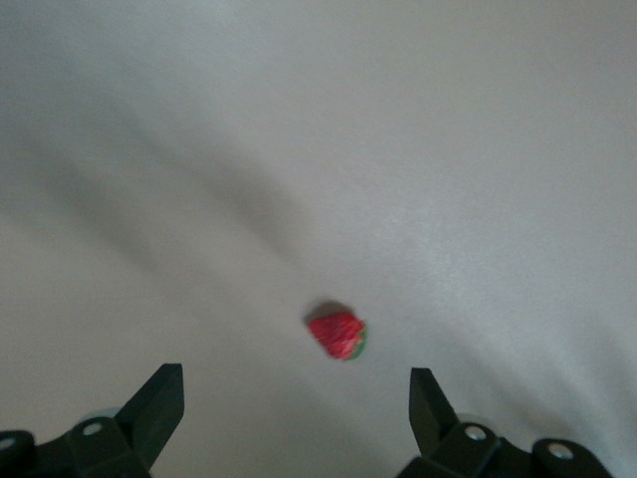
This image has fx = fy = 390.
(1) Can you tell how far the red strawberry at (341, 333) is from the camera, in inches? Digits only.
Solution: 10.3
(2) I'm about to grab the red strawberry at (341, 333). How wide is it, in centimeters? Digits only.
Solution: 3.3
